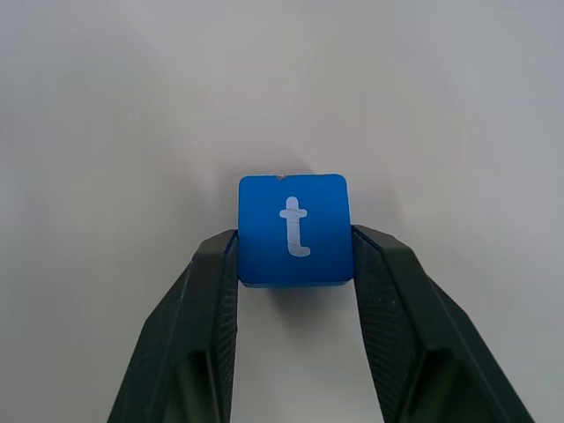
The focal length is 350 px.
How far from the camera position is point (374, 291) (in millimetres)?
77

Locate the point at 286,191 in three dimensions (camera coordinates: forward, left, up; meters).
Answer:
(0.101, -0.003, 0.006)

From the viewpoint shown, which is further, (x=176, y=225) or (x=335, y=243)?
(x=176, y=225)

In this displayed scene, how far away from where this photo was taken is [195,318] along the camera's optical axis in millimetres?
63

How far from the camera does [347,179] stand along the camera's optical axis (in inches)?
5.19

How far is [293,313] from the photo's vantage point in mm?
111

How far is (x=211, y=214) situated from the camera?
12.9 centimetres

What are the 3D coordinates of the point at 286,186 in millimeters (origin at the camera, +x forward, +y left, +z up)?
(102, -3, 7)

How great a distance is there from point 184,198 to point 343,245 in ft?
0.219

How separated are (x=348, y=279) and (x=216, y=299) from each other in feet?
0.133

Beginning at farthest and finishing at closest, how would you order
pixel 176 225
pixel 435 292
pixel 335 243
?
pixel 176 225, pixel 335 243, pixel 435 292

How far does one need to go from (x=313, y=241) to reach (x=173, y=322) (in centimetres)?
4.5

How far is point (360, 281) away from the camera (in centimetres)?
8.8

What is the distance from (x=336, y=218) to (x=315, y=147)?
4.9cm

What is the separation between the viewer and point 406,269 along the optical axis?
7.0 centimetres

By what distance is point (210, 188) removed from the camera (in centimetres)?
13.4

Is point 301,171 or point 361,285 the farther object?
point 301,171

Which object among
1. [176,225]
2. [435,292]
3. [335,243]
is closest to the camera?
[435,292]

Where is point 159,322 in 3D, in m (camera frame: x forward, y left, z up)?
(0.064, 0.022, -0.021)

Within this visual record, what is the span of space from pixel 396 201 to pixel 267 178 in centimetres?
5.3

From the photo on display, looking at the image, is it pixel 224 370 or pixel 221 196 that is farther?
pixel 221 196

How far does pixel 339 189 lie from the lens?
10.1cm
